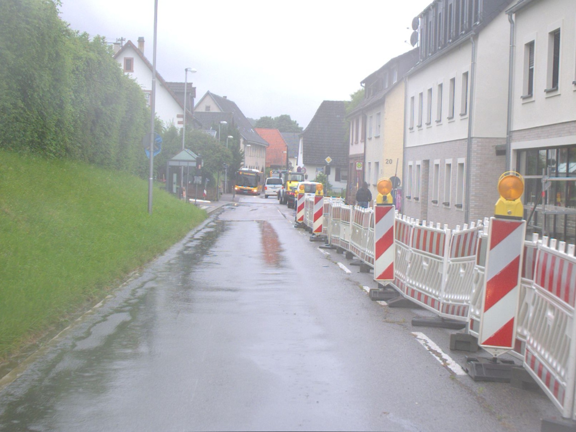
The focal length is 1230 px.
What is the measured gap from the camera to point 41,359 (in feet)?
38.1

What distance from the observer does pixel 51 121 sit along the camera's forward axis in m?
33.5

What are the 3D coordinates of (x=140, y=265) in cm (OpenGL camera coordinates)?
(-256, -86, -2146)

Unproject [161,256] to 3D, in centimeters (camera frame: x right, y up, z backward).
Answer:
(-252, -81, -2444)

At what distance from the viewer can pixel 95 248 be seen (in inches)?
749

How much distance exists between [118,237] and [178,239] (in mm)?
8822

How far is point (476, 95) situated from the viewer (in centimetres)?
3938

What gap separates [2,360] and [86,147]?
99.1 feet

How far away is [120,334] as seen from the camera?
12.4 meters

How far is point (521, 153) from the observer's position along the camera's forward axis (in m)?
31.5

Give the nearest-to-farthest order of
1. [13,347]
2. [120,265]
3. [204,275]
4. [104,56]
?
[13,347]
[204,275]
[120,265]
[104,56]

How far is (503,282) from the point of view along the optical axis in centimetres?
982

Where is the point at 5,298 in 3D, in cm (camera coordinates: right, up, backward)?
(-268, -77, -1167)

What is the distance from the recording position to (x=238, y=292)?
17044mm

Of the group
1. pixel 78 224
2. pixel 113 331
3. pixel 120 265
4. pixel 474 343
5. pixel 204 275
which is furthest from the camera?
pixel 78 224

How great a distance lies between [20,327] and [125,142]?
137ft

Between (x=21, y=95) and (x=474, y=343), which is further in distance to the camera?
(x=21, y=95)

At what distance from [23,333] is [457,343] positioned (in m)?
3.84

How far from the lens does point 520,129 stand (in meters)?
31.5

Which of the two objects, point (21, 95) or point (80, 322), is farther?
point (21, 95)

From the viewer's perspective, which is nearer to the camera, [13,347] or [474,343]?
[474,343]

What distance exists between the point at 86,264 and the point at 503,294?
28.4ft

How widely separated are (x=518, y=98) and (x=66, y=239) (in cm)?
2129
